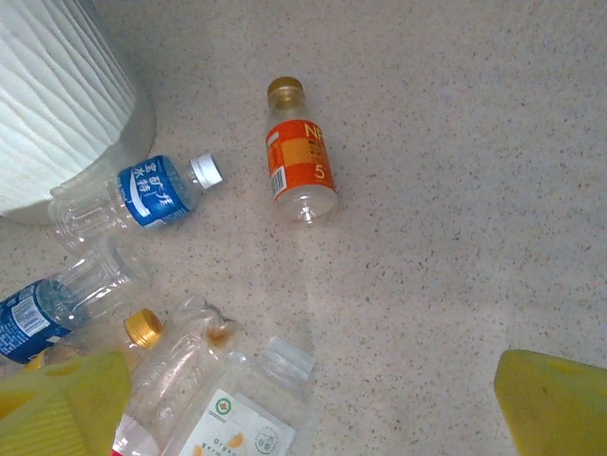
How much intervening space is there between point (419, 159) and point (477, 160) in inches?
2.25

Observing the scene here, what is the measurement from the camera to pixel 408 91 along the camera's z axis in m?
0.420

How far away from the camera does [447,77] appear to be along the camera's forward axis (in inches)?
16.58

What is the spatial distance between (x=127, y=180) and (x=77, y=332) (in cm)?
13.8

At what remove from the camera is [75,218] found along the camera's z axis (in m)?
0.334

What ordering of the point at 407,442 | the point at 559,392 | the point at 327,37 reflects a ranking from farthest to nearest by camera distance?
1. the point at 327,37
2. the point at 407,442
3. the point at 559,392

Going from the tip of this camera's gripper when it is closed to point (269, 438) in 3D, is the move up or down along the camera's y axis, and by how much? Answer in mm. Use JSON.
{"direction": "down", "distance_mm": 108}

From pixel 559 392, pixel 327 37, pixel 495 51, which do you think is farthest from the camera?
pixel 327 37

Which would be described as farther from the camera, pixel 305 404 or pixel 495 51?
pixel 495 51

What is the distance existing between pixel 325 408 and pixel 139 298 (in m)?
0.203

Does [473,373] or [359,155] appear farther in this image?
[359,155]

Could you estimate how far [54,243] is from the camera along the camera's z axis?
0.399m

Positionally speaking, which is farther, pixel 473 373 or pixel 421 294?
pixel 421 294

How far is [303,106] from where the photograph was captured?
1.243 feet

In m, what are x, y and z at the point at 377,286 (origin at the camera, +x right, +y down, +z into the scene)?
(0.066, 0.050, 0.338)

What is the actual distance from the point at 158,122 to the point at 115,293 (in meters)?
0.229

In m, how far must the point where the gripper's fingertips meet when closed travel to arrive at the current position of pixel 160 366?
0.234

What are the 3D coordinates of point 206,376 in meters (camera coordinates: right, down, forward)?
(-0.075, 0.110, 0.282)

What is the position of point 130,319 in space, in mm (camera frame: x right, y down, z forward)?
(-145, 73, 307)

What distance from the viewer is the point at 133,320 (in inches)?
12.04

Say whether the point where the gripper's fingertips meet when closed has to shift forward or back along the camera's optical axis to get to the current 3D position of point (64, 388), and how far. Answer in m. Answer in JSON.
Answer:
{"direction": "back", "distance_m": 0.022}

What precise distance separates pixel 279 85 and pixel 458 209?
0.221 meters

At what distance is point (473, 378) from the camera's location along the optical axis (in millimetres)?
299

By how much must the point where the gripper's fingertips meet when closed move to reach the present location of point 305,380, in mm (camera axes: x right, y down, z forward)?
(-1, 85, 204)

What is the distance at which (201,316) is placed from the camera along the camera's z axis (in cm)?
29.7

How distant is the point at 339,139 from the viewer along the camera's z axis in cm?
40.6

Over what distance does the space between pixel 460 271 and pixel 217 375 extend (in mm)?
226
